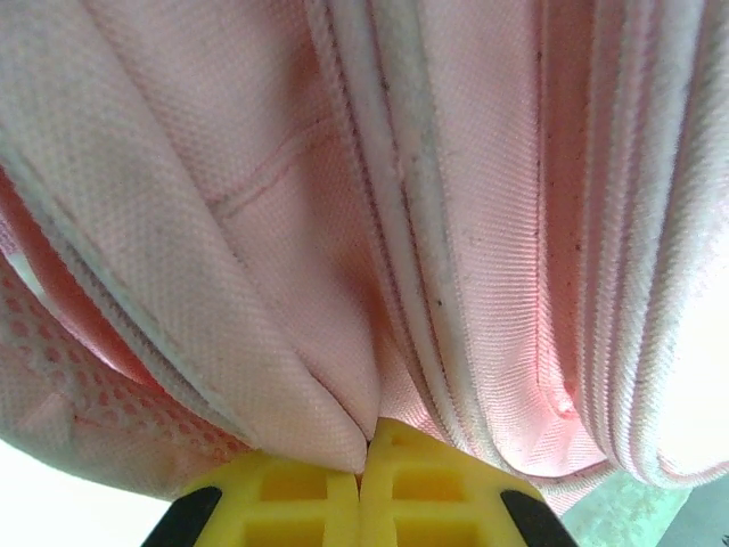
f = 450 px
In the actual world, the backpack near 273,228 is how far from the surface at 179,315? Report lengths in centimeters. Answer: approx. 1.9 centimeters
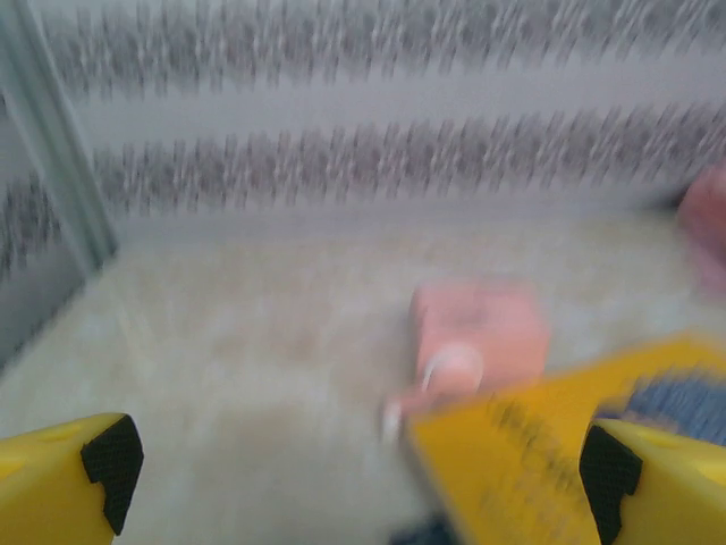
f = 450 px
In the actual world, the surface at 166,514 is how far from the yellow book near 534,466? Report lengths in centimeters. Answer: approx. 19.8 centimeters
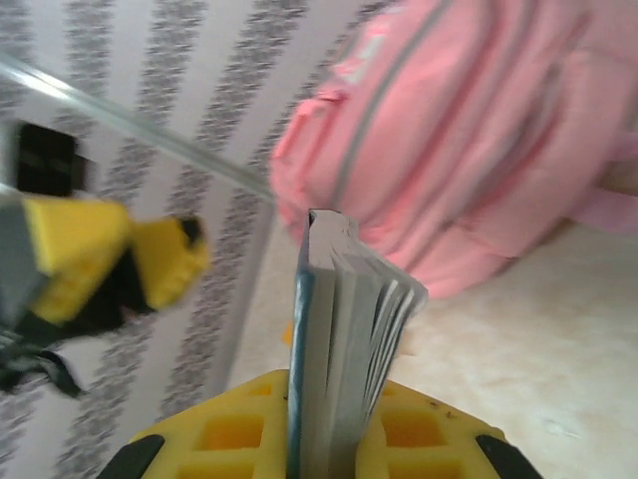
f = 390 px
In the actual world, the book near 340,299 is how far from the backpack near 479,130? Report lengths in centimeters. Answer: approx. 27.1 centimeters
